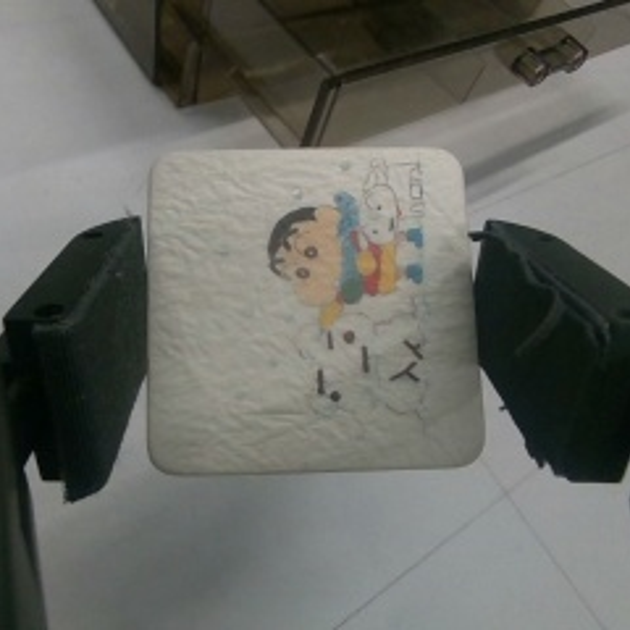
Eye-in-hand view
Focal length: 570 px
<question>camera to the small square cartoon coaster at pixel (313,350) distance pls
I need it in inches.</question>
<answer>The camera is separated from the small square cartoon coaster at pixel (313,350) by 4.0 in.</answer>
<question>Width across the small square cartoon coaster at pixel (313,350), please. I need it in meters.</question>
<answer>The physical width of the small square cartoon coaster at pixel (313,350) comes out to 0.059 m.</answer>
